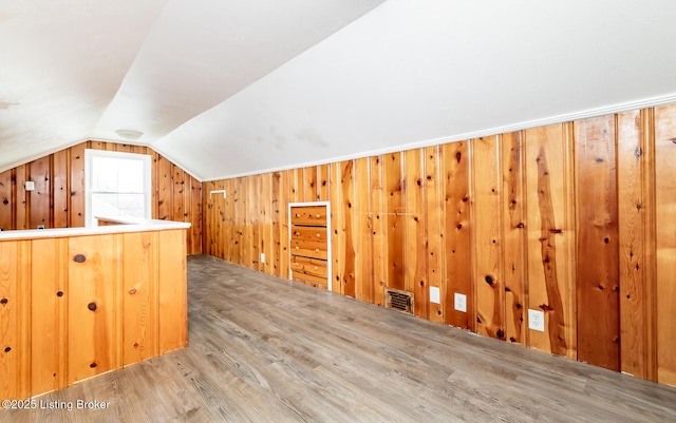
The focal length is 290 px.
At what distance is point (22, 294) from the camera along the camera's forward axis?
5.03 ft

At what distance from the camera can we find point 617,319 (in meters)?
1.74

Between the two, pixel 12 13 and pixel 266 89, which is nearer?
pixel 12 13

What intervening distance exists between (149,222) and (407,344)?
225 cm

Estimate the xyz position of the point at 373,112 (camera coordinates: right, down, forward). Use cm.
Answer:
(30, -85, 244)

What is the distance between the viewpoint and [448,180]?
2.45m

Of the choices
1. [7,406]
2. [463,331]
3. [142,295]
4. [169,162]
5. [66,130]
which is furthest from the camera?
[169,162]

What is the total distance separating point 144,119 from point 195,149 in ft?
3.49

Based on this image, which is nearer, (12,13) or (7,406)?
(12,13)

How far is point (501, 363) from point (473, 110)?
173cm

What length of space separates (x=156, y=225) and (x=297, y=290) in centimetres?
192

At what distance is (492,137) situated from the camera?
7.23 ft

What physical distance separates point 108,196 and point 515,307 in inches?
247

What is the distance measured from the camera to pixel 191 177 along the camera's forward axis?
6164mm

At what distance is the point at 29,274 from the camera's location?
1552mm

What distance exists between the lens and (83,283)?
1.73 meters

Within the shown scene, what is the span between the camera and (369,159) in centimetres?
308

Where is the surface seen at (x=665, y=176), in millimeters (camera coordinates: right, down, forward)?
(1834, -195, 1598)

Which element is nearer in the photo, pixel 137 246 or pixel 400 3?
pixel 400 3

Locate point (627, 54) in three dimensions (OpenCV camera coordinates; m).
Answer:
(1.44, -0.78, 1.42)

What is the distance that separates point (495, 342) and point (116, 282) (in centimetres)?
269

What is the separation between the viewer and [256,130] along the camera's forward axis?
3486 mm

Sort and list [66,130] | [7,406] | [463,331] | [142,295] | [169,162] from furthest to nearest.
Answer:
[169,162], [66,130], [463,331], [142,295], [7,406]
